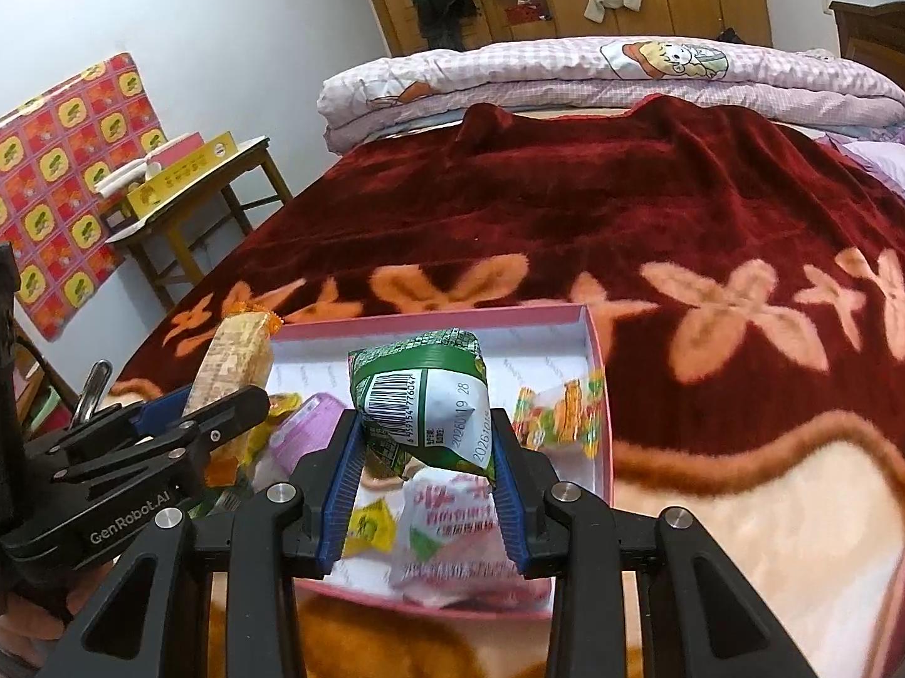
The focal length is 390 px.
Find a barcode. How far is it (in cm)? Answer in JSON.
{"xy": [393, 404], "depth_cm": 10.7}
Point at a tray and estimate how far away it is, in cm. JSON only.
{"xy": [509, 337], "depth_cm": 24.6}
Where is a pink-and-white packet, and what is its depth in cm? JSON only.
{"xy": [457, 533], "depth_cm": 14.8}
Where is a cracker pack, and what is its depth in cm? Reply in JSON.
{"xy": [235, 362], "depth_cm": 17.5}
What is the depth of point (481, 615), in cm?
12.0
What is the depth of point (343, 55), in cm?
225.9
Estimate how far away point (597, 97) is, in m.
0.724
